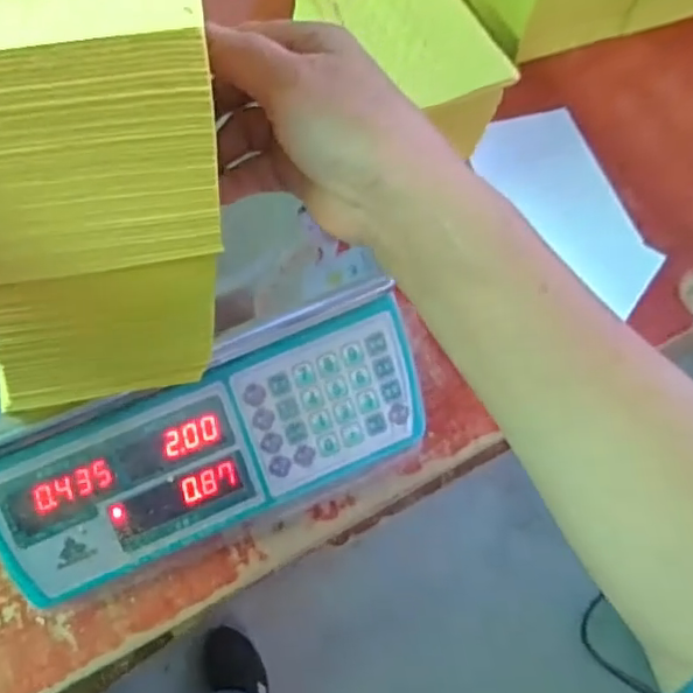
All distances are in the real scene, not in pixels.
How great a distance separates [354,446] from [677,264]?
0.329 meters

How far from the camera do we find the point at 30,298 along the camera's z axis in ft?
0.987

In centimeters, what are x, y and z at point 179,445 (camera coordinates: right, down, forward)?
(-11.0, 6.3, 41.8)

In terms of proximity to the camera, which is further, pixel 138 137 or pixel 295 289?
pixel 295 289

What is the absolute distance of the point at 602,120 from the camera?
2.279 feet

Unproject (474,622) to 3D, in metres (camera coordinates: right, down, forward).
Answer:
(0.212, 0.505, 1.317)

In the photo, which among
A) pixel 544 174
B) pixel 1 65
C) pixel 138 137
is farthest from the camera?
pixel 544 174

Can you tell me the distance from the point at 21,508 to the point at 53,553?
0.116 feet

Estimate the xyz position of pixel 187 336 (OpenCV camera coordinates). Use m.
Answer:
(-0.090, -0.005, 0.360)

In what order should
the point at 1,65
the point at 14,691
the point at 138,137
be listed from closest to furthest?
the point at 1,65
the point at 138,137
the point at 14,691

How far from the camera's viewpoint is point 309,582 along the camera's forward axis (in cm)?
136.3

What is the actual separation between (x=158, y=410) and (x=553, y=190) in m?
0.404

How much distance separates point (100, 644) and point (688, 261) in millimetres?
543

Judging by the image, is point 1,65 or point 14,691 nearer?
point 1,65

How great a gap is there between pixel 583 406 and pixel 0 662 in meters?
0.379

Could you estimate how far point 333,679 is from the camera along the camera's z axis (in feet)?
4.396

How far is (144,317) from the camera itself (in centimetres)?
33.8

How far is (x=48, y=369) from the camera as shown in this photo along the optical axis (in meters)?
0.350

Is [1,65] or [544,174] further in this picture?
[544,174]

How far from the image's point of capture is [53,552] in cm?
38.9

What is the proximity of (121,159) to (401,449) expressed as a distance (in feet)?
1.032

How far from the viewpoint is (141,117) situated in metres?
0.227

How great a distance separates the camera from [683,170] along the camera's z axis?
0.666 meters
